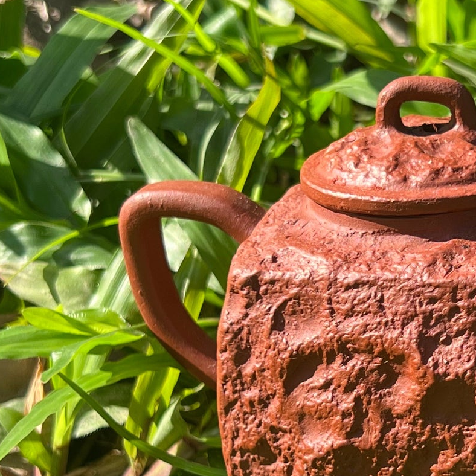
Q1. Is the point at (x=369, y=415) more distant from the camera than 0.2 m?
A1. yes

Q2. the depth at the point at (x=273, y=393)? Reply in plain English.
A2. 0.399 m.

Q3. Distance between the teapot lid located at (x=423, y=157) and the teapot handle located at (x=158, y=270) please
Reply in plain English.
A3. Looks like 0.082 m.

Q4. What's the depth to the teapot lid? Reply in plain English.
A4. Maybe 0.389 m.

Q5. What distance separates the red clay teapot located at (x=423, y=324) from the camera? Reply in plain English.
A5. Its depth is about 0.380 m.

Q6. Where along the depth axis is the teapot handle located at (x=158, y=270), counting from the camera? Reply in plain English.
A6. I'd estimate 0.431 m.

